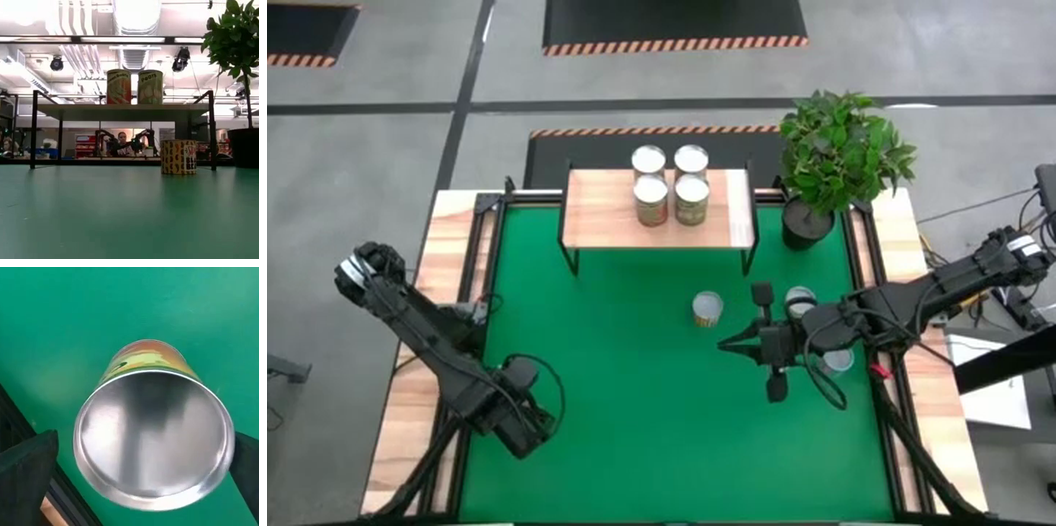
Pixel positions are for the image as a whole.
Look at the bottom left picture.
<question>Tell me the sideways offset of the can located at (153, 439) relative to the end effector. Roughly is fine.</question>
<answer>The arm's lateral step to align the jaws with the can located at (153, 439) is 4 mm right.</answer>
